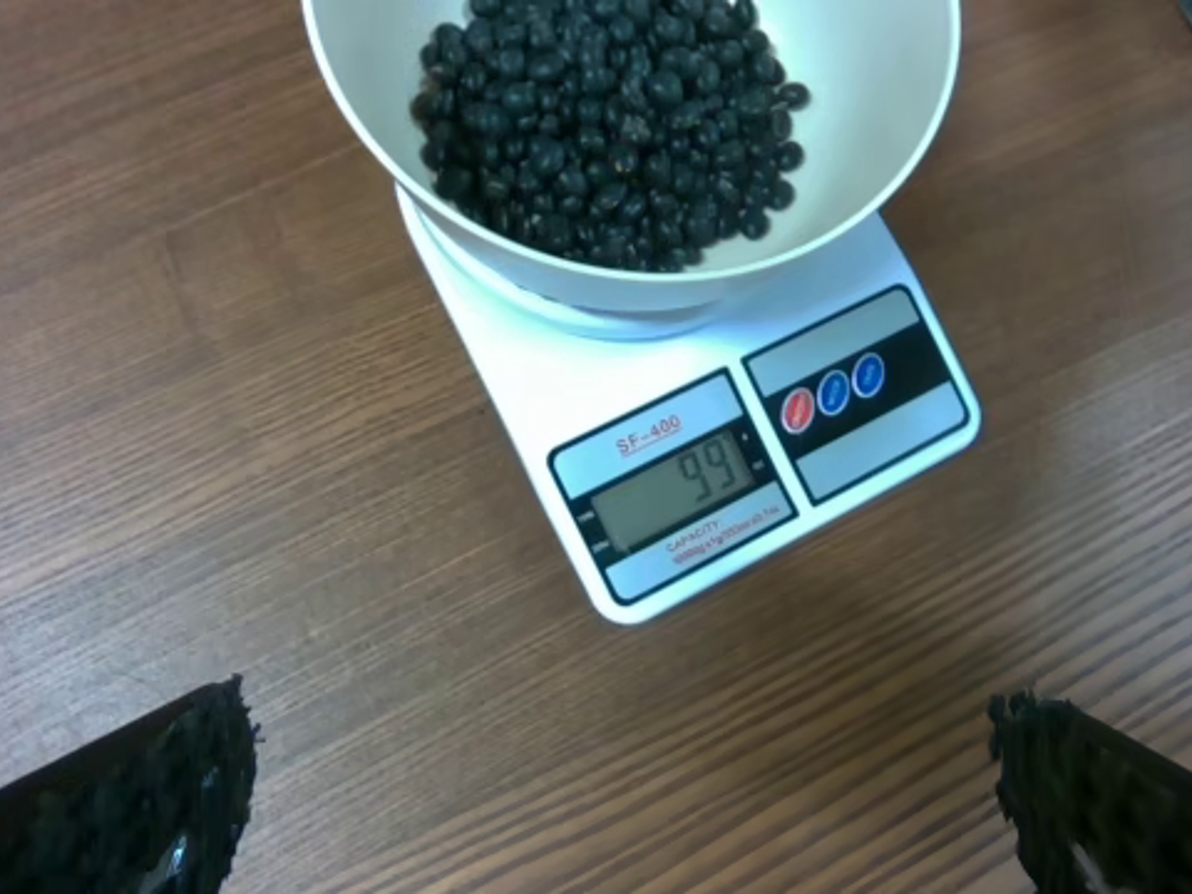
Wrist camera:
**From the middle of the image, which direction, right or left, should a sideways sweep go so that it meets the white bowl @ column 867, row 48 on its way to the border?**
right

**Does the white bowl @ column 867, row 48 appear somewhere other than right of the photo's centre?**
no

